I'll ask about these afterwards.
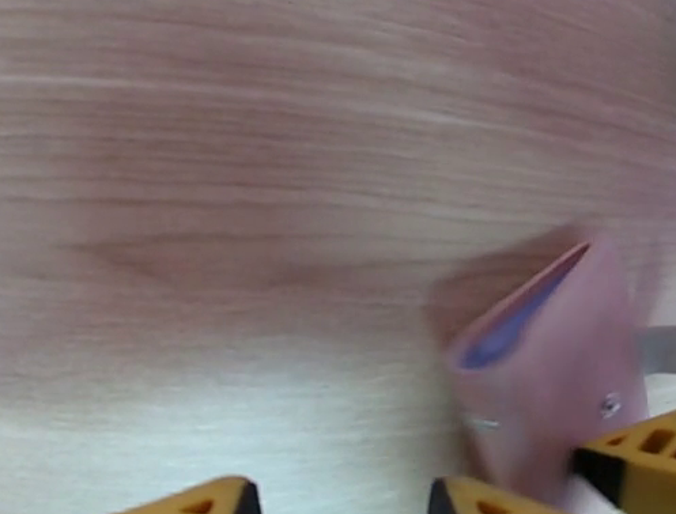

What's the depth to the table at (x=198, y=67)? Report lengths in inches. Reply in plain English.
Roughly 4.9 inches from the viewpoint.
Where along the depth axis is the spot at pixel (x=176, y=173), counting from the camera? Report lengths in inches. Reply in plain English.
Maybe 5.0 inches.
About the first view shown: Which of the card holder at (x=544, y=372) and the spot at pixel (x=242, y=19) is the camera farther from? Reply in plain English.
The card holder at (x=544, y=372) lies farther out.
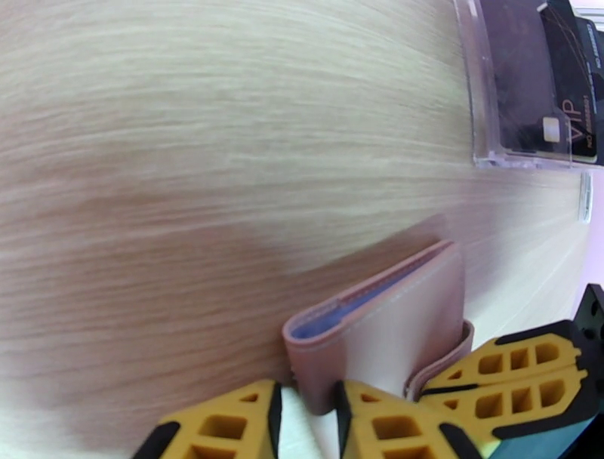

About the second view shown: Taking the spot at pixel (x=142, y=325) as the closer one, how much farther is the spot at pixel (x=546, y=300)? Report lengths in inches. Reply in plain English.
By about 7.4 inches.
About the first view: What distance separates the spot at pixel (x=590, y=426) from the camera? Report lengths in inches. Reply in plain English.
Estimated at 6.5 inches.
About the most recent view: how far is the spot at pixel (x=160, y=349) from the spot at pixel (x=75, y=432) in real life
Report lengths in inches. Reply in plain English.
~1.8 inches
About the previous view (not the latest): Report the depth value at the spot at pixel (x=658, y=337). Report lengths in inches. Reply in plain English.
Roughly 7.5 inches.
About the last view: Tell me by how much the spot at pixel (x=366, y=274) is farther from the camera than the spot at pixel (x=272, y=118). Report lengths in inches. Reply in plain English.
Close to 1.0 inches.
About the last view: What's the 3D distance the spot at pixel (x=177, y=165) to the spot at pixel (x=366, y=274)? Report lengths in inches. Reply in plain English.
The distance is about 2.6 inches.
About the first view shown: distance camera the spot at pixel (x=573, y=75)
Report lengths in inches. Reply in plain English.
Approximately 6.5 inches.
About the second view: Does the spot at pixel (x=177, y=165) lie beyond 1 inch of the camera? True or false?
True.
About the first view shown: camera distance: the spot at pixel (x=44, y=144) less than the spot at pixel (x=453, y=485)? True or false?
False.
